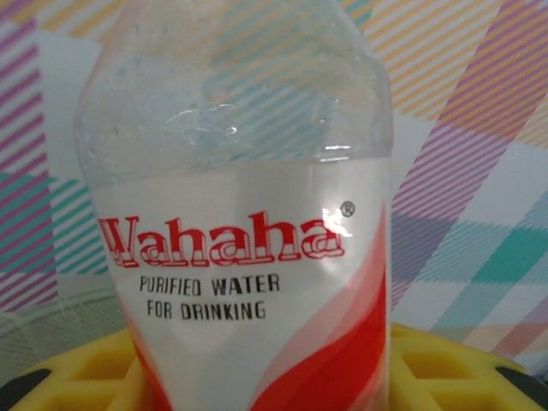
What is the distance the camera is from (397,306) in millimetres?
400

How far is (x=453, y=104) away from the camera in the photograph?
0.251 metres

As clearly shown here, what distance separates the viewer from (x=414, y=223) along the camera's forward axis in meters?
0.319

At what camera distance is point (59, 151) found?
0.203m

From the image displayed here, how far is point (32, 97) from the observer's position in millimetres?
183

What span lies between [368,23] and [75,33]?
6.48 inches

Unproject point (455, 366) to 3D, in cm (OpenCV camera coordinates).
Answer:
(3.8, 3.2, 6.7)

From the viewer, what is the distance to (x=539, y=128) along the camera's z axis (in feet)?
0.939

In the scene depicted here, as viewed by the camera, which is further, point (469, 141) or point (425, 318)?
point (425, 318)

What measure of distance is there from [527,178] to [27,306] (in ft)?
1.501

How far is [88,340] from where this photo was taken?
0.226m

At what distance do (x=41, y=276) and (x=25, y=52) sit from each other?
163 millimetres

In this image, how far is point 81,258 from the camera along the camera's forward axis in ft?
0.828

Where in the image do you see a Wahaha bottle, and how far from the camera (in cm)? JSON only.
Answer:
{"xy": [240, 240], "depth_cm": 5.1}

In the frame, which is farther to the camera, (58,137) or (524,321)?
(524,321)

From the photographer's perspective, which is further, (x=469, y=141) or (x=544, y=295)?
(x=544, y=295)

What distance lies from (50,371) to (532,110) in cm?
34.9

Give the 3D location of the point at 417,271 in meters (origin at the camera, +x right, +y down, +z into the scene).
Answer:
(0.163, 0.072, 0.368)
